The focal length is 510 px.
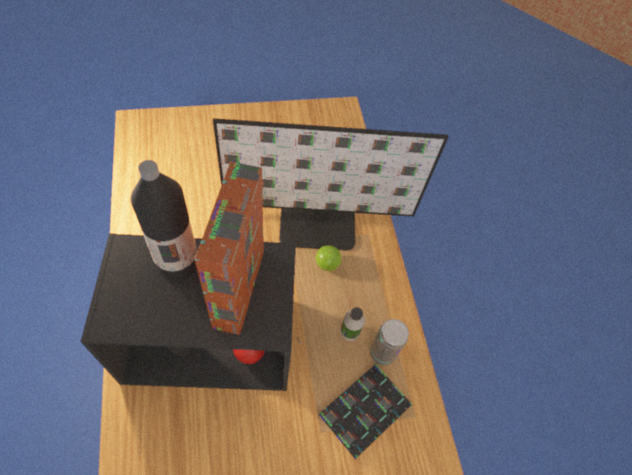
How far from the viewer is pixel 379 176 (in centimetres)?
130.2

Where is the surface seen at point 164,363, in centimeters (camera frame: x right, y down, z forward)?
(-37.0, 30.8, 125.4)

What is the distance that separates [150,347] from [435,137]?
0.853 m

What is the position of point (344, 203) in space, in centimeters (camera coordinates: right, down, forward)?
(7.9, -9.3, 140.9)

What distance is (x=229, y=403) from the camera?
48.29 inches

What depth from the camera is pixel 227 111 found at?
171.1 cm

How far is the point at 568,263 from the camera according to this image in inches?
92.99

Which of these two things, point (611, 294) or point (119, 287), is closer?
point (119, 287)

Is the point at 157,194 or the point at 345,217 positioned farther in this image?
the point at 345,217

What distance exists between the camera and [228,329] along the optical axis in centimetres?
98.6

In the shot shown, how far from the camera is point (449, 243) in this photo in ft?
7.769

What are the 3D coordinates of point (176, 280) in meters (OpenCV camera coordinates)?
(-0.285, 0.087, 1.052)

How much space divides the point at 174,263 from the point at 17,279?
1.476 meters

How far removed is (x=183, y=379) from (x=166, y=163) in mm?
681

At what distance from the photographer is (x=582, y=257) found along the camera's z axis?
7.830 feet

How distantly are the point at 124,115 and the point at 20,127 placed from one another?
1198 millimetres

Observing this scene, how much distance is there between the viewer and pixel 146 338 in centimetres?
98.4

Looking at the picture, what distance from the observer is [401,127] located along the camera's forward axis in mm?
2723

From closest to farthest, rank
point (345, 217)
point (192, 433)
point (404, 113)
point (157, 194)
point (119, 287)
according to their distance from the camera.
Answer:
point (157, 194)
point (119, 287)
point (192, 433)
point (345, 217)
point (404, 113)

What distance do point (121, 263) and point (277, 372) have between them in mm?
461

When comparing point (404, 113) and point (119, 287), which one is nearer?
point (119, 287)

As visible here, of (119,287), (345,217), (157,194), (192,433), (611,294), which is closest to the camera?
(157,194)

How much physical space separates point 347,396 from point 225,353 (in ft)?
1.045
